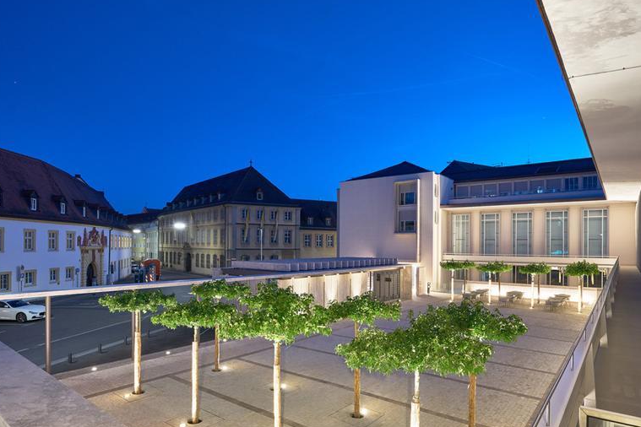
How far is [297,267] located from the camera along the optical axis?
20.6 m

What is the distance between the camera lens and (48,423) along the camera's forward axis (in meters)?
2.13

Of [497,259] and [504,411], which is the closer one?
[504,411]

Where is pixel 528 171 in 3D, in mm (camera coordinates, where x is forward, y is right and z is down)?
(46309, 21812, -4285)

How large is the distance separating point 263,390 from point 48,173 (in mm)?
45871

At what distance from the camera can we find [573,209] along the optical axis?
3590 centimetres

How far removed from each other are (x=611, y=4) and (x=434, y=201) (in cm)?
3050

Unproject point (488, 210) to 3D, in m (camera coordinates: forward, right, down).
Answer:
(38.56, 14.79, -0.17)

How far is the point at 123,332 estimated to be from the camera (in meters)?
23.3

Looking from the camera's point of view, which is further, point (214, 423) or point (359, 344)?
point (214, 423)

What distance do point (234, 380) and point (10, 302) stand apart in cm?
2631

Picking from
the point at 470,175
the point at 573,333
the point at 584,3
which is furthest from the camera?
the point at 470,175

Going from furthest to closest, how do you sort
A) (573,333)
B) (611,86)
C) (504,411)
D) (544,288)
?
(544,288)
(573,333)
(611,86)
(504,411)

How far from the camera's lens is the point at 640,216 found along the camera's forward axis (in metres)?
29.8

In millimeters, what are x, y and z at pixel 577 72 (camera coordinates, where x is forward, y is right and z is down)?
(9611, 5508, -2995)

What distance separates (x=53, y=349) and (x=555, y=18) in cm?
2161

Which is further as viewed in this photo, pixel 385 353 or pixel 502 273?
pixel 502 273

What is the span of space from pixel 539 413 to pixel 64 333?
26.1m

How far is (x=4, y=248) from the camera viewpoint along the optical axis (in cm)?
3331

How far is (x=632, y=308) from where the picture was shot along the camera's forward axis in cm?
1148

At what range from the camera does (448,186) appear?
40312 mm

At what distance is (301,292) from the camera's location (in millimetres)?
15160

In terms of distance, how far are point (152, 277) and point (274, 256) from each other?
19776 millimetres
